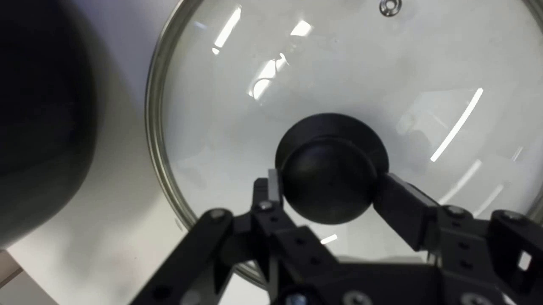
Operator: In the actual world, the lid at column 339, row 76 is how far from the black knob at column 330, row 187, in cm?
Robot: I'd say 7.0 cm.
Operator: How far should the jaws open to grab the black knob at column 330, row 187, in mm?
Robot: Something like 58 mm.
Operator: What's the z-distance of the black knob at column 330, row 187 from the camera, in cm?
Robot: Its depth is about 15.8 cm.
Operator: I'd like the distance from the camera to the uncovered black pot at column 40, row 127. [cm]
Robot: It's 16.7 cm away.
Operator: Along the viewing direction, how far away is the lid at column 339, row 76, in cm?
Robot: About 18.6 cm from the camera.
